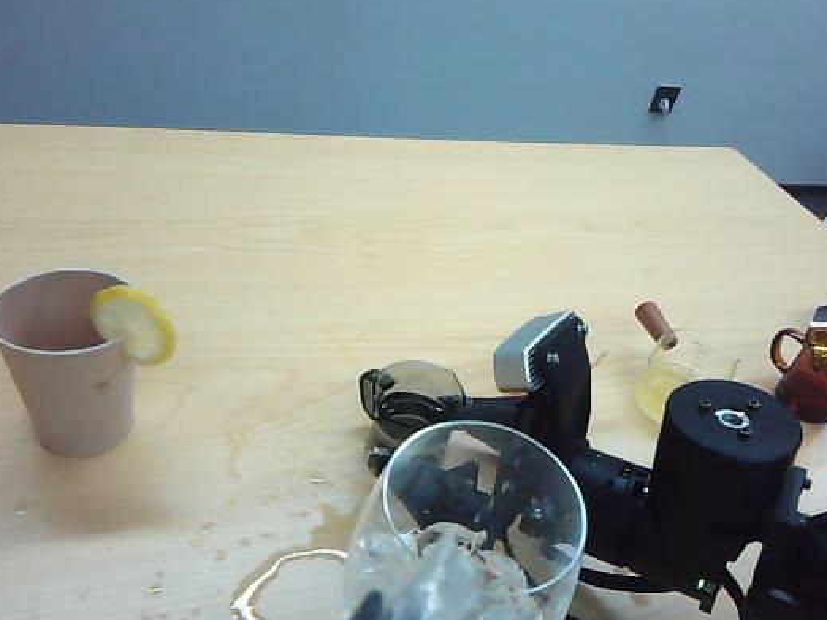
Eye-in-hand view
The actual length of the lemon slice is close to 48 millimetres.
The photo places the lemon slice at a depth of 380 millimetres.
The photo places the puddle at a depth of 394 millimetres.
